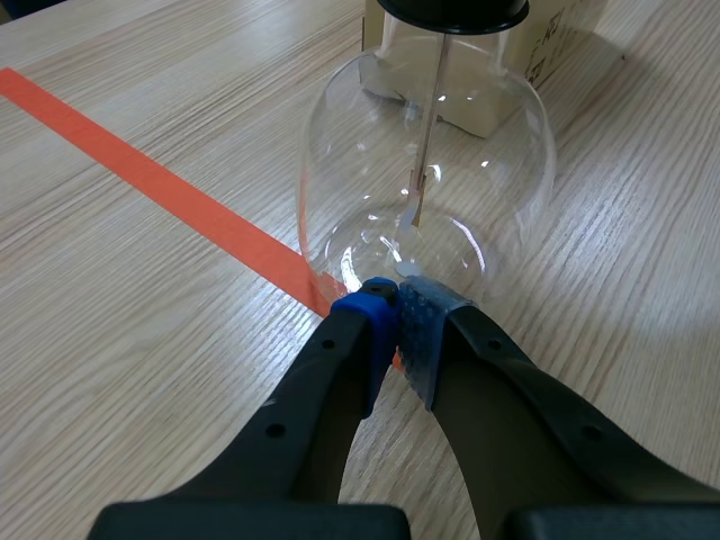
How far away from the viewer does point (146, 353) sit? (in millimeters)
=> 180
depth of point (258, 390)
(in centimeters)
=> 17.2
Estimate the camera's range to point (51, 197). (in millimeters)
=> 230
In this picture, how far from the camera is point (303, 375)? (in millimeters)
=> 93
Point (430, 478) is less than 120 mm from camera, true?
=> No
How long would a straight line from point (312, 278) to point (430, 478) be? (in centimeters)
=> 9.7
